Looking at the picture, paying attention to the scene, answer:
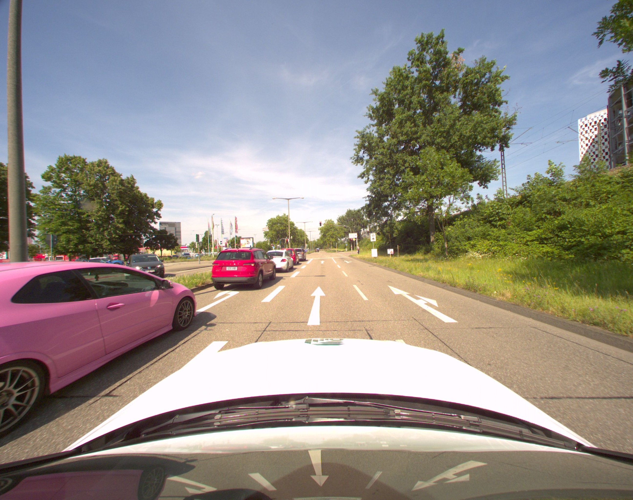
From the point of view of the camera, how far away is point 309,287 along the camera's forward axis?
9424 mm

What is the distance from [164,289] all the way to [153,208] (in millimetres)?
71154

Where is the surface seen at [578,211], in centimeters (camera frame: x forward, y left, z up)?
(1119, -1217, 174)

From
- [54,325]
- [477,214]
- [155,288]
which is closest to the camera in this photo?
[54,325]

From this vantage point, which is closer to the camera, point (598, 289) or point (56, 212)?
point (598, 289)

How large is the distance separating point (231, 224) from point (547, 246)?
7598 centimetres

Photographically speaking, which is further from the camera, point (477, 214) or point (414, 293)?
point (477, 214)

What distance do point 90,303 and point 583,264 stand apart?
13.6 metres

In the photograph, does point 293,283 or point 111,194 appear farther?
point 111,194

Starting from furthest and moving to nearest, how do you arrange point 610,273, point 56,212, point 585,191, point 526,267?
point 56,212
point 585,191
point 526,267
point 610,273

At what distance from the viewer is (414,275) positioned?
1134 cm

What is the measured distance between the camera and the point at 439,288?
28.2ft

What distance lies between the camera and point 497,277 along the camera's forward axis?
753 cm

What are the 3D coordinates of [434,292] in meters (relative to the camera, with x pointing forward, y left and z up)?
(7.82, -3.75, -1.43)

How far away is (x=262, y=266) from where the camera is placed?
9597mm

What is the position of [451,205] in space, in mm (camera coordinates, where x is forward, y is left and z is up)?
(15048, -8290, 2708)

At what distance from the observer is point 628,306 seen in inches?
173

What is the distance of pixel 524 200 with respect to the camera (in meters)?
18.0

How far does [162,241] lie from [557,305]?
267ft

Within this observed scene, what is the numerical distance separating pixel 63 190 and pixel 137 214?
12375 mm

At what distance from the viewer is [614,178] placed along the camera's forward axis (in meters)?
12.4

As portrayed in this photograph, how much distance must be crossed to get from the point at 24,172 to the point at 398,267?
48.7ft

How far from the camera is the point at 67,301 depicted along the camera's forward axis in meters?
2.58
